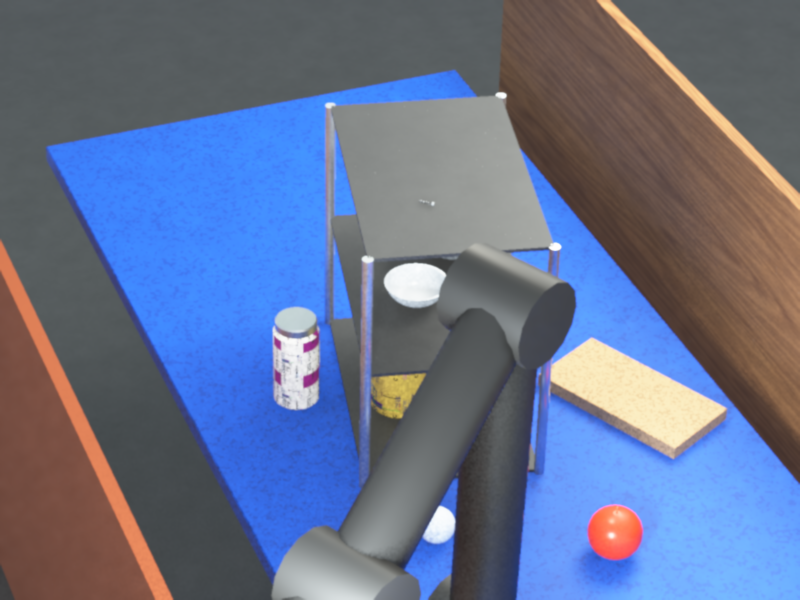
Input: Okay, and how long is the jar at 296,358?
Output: Around 0.15 m, longest side.
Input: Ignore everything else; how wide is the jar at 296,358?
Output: About 0.06 m, judging by the image.
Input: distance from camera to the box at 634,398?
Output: Close to 3.49 m.
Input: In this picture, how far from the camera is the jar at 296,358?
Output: Depth: 3.42 m.
